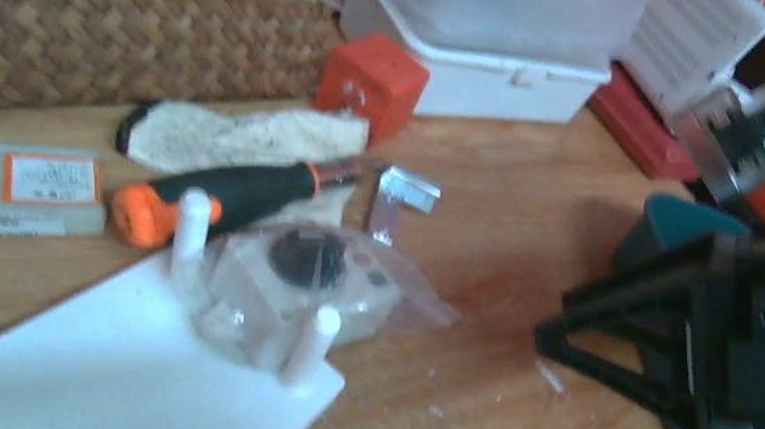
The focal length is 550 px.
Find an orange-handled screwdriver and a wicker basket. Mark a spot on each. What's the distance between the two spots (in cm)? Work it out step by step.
Orange-handled screwdriver: at (247, 194), depth ≈ 30.7 cm
Wicker basket: at (80, 35), depth ≈ 29.6 cm
Difference in the image plane ≈ 12.4 cm
Depth difference = 30.7 - 29.6 = 1.1 cm
Total distance = √(difference in the image plane² + depth difference²) = √(12.4² + 1.1²) = 12.4 cm
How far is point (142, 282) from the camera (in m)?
0.271
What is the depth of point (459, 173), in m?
0.476
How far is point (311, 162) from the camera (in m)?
0.356
